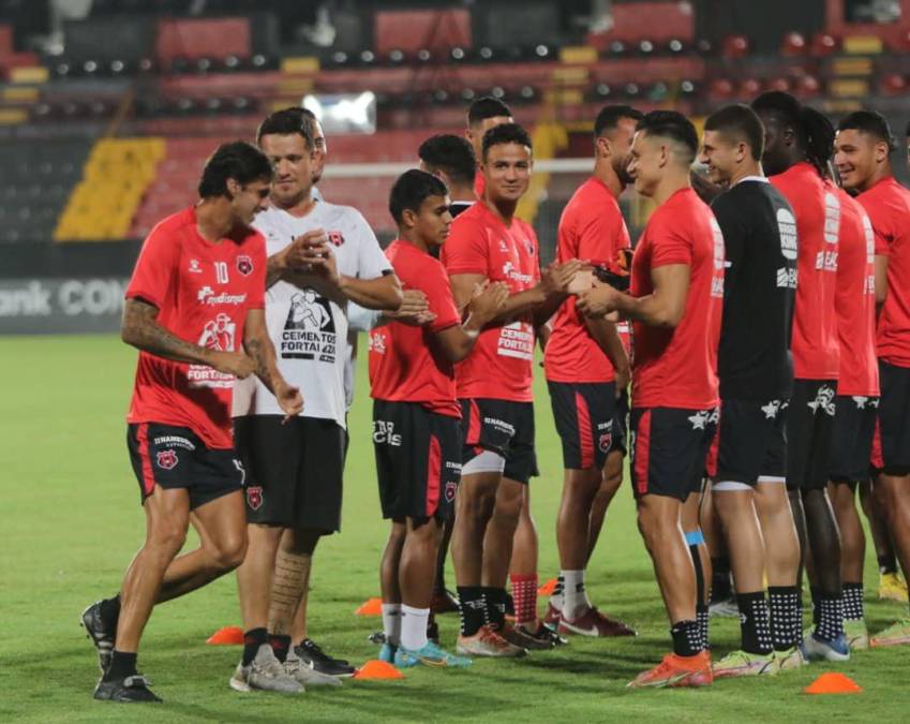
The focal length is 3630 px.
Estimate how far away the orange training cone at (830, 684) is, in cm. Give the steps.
Endpoints: (805, 688), (861, 688)
True size ≈ 20.9 cm
Size in the image = 861 − 805 = 56 px
Distance = focal length × true size ÷ size in the image = 3630 × 20.9 ÷ 56 = 1354.8 cm
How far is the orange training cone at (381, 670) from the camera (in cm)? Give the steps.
Endpoints: (353, 674), (403, 674)
True size ≈ 19.5 cm
Size in the image = 403 − 353 = 50 px
Distance = focal length × true size ÷ size in the image = 3630 × 19.5 ÷ 50 = 1415.7 cm
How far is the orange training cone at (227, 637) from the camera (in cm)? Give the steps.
Endpoints: (206, 640), (243, 640)
True size ≈ 16.4 cm
Size in the image = 243 − 206 = 37 px
Distance = focal length × true size ÷ size in the image = 3630 × 16.4 ÷ 37 = 1609.0 cm
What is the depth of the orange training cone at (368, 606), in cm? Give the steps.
Endpoints: (355, 611), (381, 611)
True size ≈ 12.9 cm
Size in the image = 381 − 355 = 26 px
Distance = focal length × true size ÷ size in the image = 3630 × 12.9 ÷ 26 = 1801.0 cm
